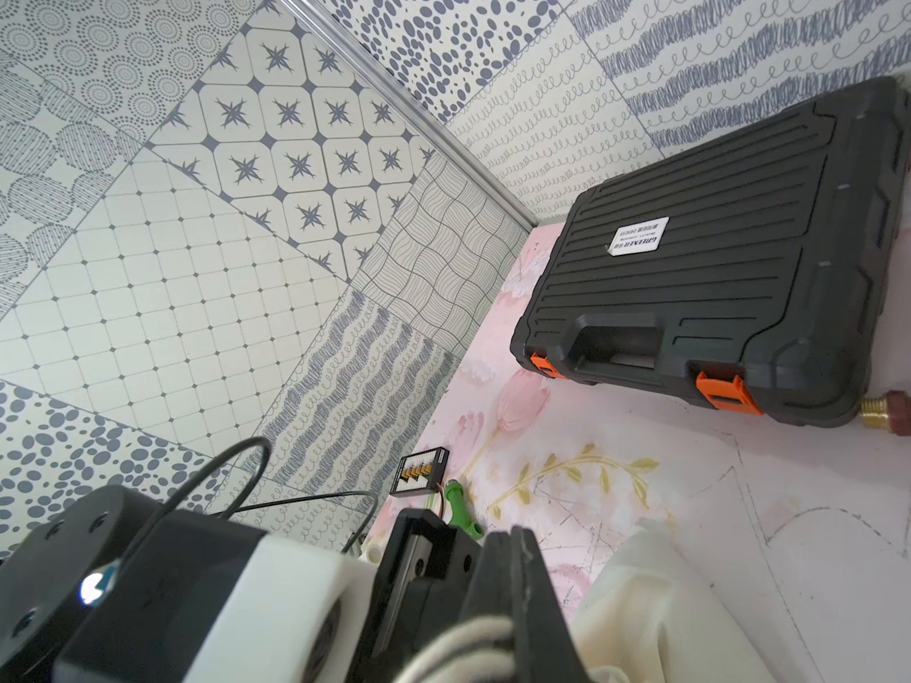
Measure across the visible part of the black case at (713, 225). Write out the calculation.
Actual span ~ 36.6 cm
Opposite edges: (577, 199), (888, 259)
Span in pixels = sqrt((888 - 577)**2 + (259 - 199)**2) = 317 px
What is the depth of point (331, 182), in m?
0.703
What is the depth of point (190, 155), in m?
0.597
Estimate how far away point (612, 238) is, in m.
0.475
